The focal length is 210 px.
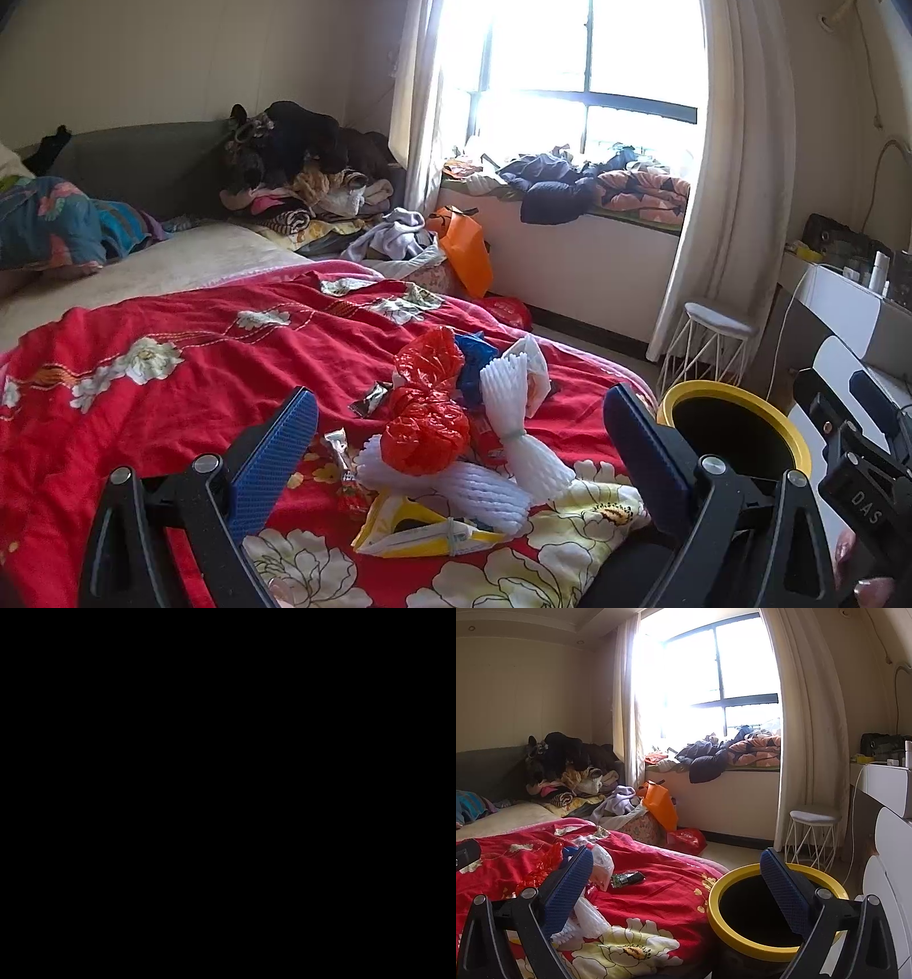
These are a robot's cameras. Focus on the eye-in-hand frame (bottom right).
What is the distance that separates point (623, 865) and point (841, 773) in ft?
4.555

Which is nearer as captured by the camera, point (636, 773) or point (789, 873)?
point (789, 873)

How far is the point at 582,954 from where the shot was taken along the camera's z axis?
7.35 inches

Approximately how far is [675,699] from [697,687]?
36.6cm

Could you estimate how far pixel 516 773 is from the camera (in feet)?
5.351

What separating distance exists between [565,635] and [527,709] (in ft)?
3.850

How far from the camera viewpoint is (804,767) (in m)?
1.213

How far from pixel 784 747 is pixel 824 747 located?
31.7 centimetres

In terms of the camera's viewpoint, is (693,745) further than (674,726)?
No

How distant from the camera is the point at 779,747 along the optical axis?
4.583ft

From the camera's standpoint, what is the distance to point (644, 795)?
6.063ft

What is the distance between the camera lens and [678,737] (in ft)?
8.387

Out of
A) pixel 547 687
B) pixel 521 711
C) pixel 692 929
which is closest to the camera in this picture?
pixel 692 929

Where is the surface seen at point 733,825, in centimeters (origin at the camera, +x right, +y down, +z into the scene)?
(42.3, 27.6, 170.7)

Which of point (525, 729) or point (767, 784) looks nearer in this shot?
point (767, 784)

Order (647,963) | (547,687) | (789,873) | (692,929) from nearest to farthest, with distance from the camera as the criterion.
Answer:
(789,873), (647,963), (692,929), (547,687)

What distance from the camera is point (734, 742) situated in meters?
1.684

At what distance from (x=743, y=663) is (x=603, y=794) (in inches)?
86.61

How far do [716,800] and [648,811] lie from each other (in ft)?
1.913

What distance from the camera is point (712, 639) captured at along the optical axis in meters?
2.181

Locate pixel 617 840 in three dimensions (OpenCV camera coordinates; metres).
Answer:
(-0.203, 0.144, 0.594)

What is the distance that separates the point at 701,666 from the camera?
234.8cm

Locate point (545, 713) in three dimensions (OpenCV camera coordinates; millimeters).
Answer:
(-1777, -1030, 2042)
